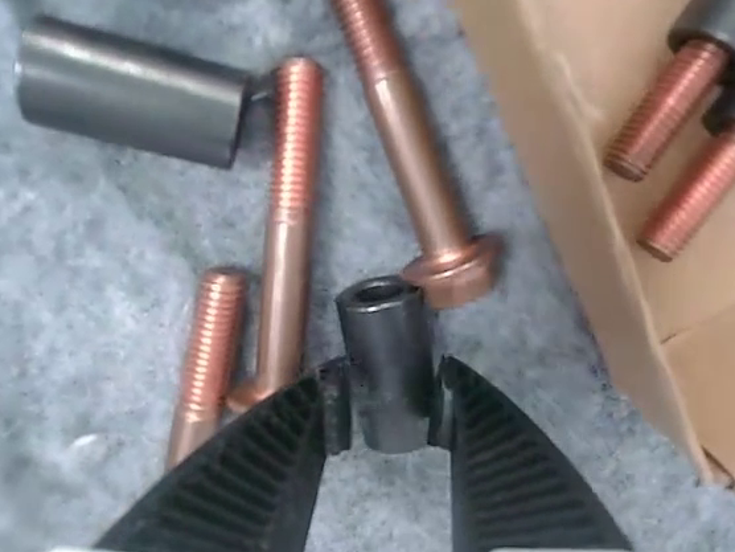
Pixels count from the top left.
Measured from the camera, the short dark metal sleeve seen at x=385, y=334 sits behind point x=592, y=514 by 0.029 metres.
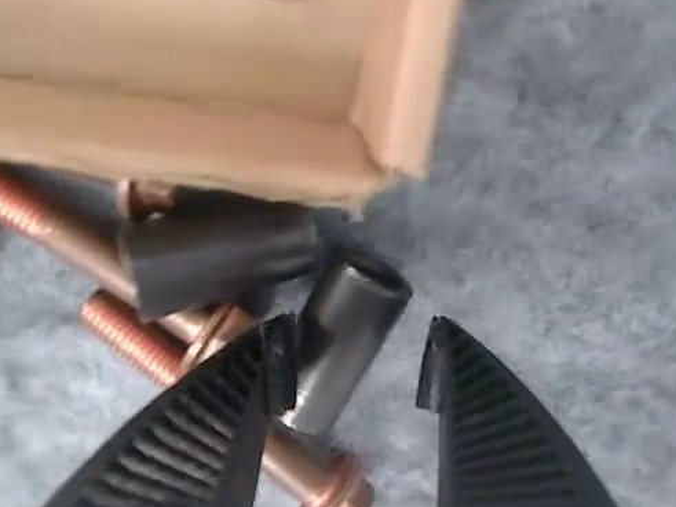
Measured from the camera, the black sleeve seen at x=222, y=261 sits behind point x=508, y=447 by 0.022 metres.
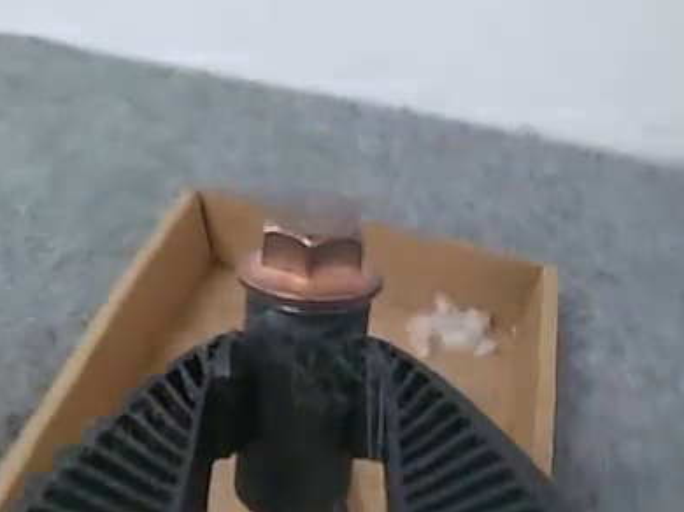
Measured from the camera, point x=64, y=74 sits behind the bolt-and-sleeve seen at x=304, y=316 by 0.383 metres.
